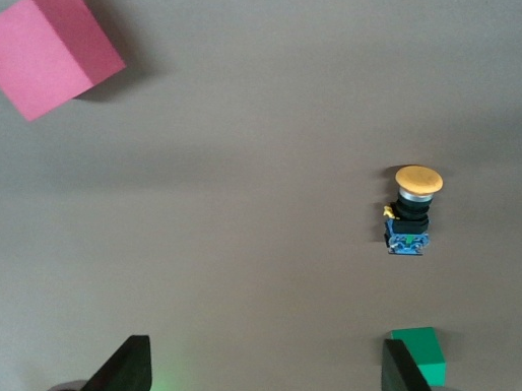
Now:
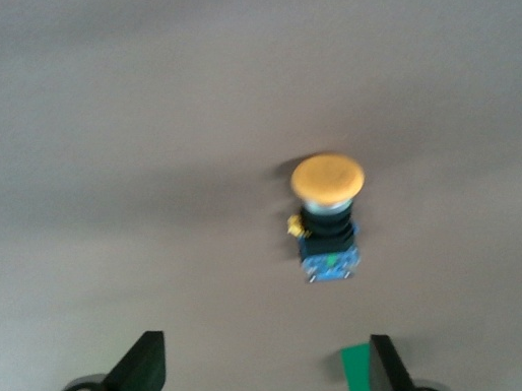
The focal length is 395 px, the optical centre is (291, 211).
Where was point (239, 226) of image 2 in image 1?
[346, 209]
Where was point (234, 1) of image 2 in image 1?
[387, 64]
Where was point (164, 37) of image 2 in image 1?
[341, 77]
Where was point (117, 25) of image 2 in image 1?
[317, 68]
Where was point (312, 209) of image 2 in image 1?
[406, 196]
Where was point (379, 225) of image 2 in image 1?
[441, 225]
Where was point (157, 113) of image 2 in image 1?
[321, 122]
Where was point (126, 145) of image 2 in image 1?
[294, 139]
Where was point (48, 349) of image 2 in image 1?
[176, 287]
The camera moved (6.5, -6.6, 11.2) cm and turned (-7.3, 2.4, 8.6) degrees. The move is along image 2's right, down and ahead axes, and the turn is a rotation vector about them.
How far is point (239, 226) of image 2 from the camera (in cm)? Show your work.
Same point in image 1: (346, 209)
Lens distortion: small
Without the rotation = (346, 209) rotated by (7.3, -2.4, -8.6) degrees = (325, 152)
Disparity in x = 325 - 239 = 86 px
Pixels from centre = 325 - 291 = 34 px
Depth = (focal length × move right - pixels from centre × move ahead) / disparity = (395 × 6.5 - 34 × 11.2) / 86 = (2567.5 - 380.8) / 86 = 2186.7 / 86 = 25.4 cm
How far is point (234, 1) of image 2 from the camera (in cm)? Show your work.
Same point in image 1: (387, 64)
Lens distortion: small
Without the rotation = (387, 64) rotated by (7.3, -2.4, -8.6) degrees = (347, -7)
Disparity in x = 347 - 234 = 113 px
Pixels from centre = 347 - 291 = 56 px
Depth = (focal length × move right - pixels from centre × move ahead) / disparity = (395 × 6.5 - 56 × 11.2) / 113 = (2567.5 - 627.2) / 113 = 1940.3 / 113 = 17.2 cm
